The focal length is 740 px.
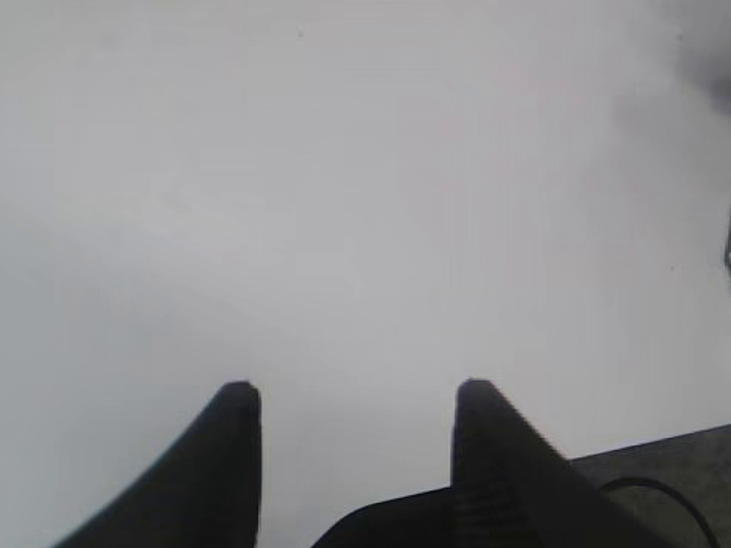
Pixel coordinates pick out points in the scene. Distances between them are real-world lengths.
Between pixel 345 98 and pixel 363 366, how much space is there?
14.5 centimetres

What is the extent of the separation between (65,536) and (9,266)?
0.444 feet

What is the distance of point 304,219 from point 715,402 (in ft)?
0.881

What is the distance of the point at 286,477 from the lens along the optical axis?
1.298ft

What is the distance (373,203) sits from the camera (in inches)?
15.90

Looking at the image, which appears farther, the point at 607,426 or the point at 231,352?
the point at 607,426

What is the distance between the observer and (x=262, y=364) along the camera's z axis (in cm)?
39.1

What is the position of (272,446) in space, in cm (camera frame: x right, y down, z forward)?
(-4.9, 9.0, 39.4)

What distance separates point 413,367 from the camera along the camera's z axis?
41.1cm

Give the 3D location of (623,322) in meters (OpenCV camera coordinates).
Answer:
(0.149, 0.028, 0.440)

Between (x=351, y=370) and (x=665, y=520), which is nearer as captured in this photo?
(x=351, y=370)

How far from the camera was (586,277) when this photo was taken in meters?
0.434

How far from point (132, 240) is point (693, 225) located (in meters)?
0.322

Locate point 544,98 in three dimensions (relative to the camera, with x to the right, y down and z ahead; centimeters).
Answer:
(10.2, -10.1, 42.6)

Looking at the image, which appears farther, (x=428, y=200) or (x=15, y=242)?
(x=428, y=200)

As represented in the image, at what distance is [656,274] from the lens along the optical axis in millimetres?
444

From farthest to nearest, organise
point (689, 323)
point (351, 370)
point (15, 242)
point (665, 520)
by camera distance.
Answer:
point (665, 520) > point (689, 323) > point (351, 370) > point (15, 242)

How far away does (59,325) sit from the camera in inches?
14.46

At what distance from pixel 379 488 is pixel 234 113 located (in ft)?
0.705

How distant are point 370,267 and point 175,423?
5.09 inches

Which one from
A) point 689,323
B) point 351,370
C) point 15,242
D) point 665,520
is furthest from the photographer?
point 665,520

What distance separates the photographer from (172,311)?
14.96 inches

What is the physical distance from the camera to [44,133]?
364mm
